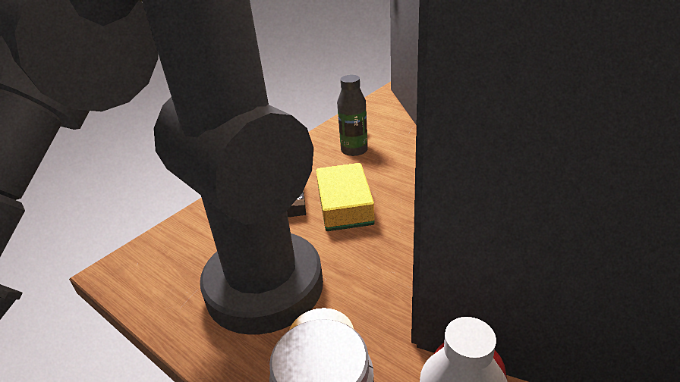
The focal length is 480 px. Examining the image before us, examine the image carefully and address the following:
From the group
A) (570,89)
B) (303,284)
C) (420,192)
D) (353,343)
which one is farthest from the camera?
(303,284)

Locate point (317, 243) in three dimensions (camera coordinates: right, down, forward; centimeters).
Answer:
(-2.9, 6.8, 61.8)

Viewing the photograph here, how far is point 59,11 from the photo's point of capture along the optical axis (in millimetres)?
347

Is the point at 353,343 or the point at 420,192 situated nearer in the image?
the point at 353,343

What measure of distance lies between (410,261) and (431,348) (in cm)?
13.0

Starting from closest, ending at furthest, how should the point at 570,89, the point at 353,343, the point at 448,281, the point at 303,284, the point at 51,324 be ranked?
1. the point at 570,89
2. the point at 353,343
3. the point at 448,281
4. the point at 303,284
5. the point at 51,324

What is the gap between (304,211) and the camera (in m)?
0.665

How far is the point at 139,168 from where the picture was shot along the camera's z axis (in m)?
2.014

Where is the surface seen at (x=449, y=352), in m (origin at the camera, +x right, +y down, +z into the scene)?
(0.066, 0.098, 0.290)

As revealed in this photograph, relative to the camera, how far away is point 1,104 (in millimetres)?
360

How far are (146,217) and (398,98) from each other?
1.163 m

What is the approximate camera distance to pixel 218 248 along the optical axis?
19.22 inches

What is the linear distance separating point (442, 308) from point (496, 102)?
8.13 inches

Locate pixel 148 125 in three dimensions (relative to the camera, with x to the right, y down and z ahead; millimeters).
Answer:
(-936, -321, 2347)

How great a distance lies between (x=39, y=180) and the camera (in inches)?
78.35

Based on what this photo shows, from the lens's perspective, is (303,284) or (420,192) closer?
(420,192)

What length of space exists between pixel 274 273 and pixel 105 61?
0.830 ft

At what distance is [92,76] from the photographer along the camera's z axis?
379mm

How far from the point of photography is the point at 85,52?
1.210 ft

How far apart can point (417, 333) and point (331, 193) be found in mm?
235

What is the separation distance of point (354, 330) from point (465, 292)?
0.380 ft

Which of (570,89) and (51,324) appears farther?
(51,324)

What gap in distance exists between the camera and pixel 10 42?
35.0 cm
